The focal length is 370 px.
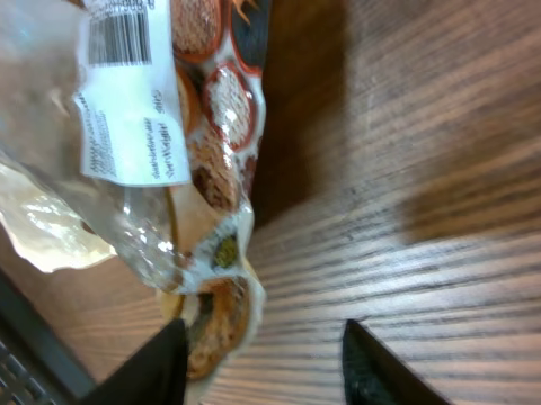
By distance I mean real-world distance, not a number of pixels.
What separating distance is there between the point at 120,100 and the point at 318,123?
0.167 ft

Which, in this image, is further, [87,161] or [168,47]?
[87,161]

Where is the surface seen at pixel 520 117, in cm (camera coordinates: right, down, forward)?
(4.9, -1.7, 7.1)

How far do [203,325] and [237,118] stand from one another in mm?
74

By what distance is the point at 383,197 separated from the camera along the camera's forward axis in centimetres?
9.7

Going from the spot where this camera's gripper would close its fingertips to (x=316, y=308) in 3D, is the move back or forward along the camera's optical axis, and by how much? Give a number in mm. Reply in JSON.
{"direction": "forward", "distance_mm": 42}

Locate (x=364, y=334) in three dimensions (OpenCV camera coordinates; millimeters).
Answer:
(21, 29, 81)

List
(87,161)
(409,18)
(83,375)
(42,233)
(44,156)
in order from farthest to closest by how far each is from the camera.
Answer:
(83,375) → (42,233) → (44,156) → (87,161) → (409,18)

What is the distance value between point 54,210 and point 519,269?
0.183m

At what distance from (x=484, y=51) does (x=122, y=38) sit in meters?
0.077

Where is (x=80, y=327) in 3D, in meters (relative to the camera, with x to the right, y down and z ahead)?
(-0.191, 0.127, 0.363)

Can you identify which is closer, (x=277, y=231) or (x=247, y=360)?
(x=277, y=231)

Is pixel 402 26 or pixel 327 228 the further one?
pixel 327 228

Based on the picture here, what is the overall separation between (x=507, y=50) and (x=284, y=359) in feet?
0.488

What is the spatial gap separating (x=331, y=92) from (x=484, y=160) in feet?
0.123

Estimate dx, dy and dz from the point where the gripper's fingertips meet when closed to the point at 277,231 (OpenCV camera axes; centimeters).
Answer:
(0.4, -2.5, 3.2)

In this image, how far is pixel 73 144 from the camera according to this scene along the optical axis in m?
0.119

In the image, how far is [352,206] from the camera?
10.4 cm

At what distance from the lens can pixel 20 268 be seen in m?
0.378

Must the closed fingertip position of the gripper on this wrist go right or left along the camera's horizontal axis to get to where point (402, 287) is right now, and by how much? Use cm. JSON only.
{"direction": "right", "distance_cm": 4.1}

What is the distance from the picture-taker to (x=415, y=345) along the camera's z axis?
0.119 meters

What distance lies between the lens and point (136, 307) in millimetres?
242

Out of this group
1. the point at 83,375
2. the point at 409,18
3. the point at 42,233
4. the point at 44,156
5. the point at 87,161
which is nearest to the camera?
the point at 409,18

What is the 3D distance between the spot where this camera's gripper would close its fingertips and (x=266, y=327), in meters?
0.072

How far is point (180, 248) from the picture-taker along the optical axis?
110mm

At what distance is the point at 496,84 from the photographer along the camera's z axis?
7.1cm

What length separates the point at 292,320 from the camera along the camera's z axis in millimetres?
149
